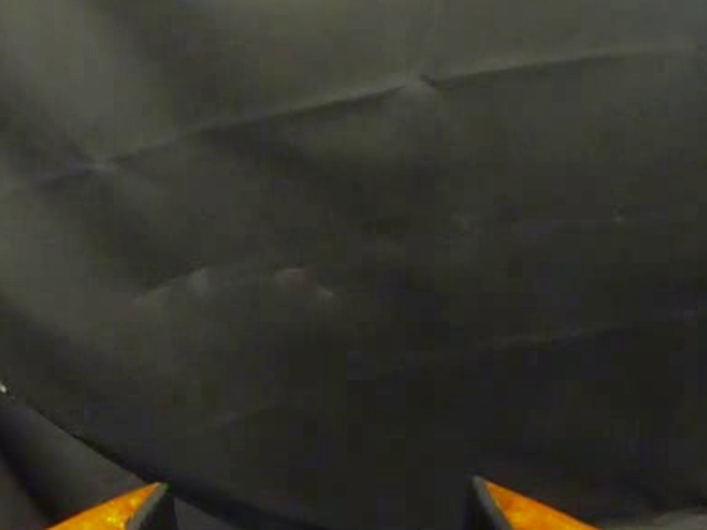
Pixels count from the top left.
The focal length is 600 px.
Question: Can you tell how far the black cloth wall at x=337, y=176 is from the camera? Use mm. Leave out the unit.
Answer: 604

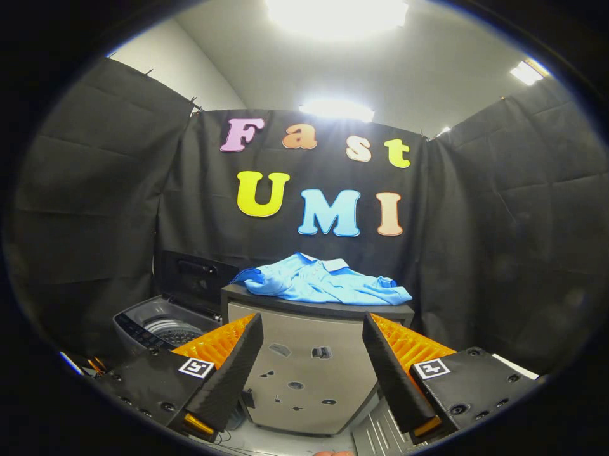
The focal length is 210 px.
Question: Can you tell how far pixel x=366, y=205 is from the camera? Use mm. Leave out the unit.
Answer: 1189

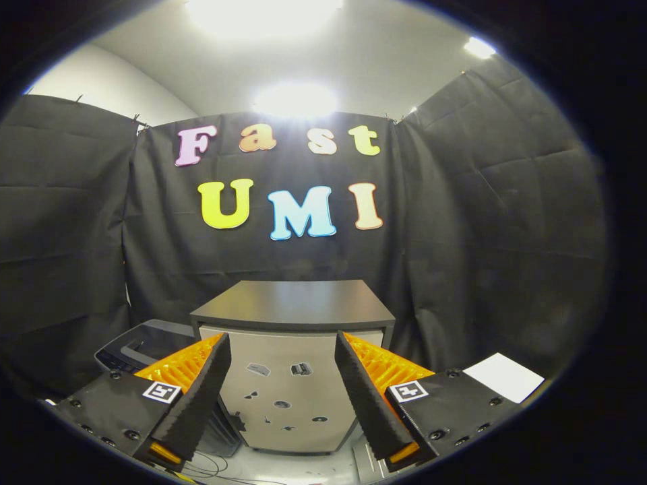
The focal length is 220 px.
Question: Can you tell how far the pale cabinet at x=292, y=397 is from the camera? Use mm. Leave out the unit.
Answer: 344

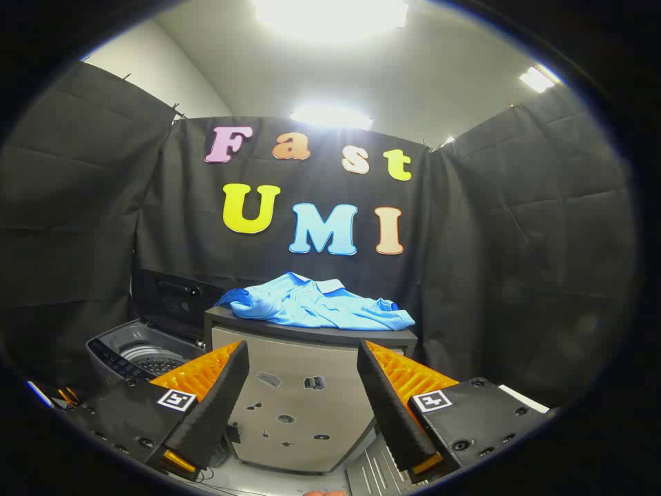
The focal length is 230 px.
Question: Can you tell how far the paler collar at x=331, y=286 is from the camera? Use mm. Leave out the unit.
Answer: 605

